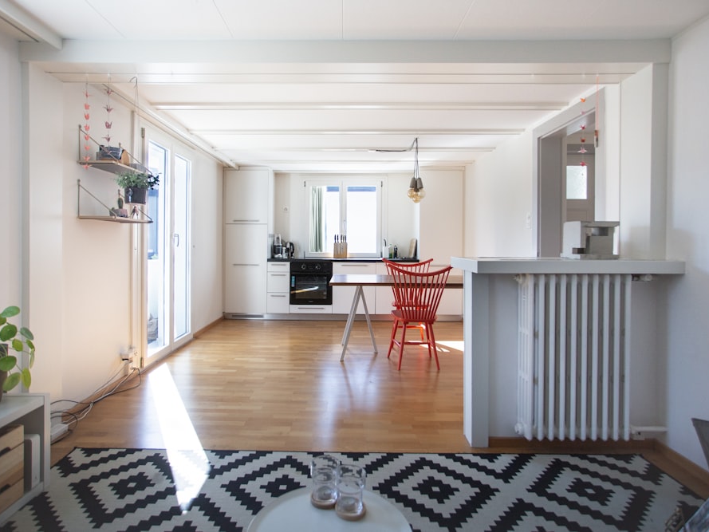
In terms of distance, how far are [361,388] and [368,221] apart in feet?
12.5

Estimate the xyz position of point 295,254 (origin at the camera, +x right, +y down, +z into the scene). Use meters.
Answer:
(-0.98, -0.18, 6.64)

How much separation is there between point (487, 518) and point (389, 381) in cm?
172

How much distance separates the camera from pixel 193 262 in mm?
4814

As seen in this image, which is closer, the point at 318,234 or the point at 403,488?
the point at 403,488

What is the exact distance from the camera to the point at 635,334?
236 cm

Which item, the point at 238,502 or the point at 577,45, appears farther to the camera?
the point at 577,45

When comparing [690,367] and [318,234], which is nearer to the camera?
[690,367]

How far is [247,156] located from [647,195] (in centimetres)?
452

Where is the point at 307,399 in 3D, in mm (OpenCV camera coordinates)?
(-353, 997, 3001)

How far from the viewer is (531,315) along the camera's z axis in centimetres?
217

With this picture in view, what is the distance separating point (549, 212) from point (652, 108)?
1.52 metres

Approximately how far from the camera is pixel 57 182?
249cm

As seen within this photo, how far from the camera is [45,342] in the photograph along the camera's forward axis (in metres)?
2.39

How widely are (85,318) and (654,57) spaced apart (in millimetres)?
3952

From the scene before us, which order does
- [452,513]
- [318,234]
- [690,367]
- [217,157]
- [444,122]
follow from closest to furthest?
[452,513], [690,367], [444,122], [217,157], [318,234]

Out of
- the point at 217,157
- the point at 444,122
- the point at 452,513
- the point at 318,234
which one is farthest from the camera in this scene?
the point at 318,234

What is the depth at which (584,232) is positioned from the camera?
2.39 meters

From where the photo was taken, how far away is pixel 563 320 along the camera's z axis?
217cm

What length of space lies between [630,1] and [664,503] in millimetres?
2349

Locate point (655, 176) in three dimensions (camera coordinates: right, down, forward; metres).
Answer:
(1.70, -0.50, 2.27)

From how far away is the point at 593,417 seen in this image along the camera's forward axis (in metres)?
2.18

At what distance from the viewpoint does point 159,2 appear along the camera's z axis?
197 centimetres
